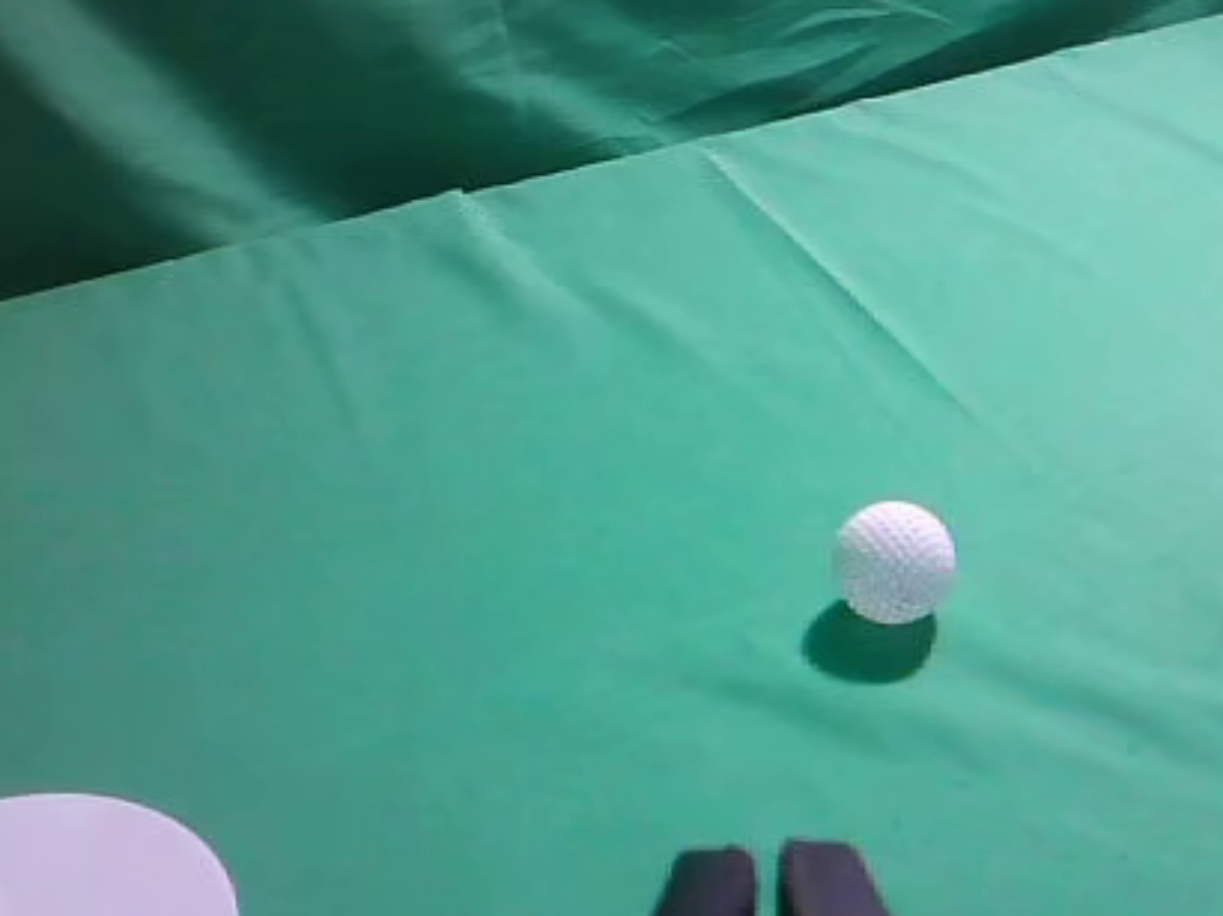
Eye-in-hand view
Quick one: is the ball under 2 cm wide? Yes or no? no
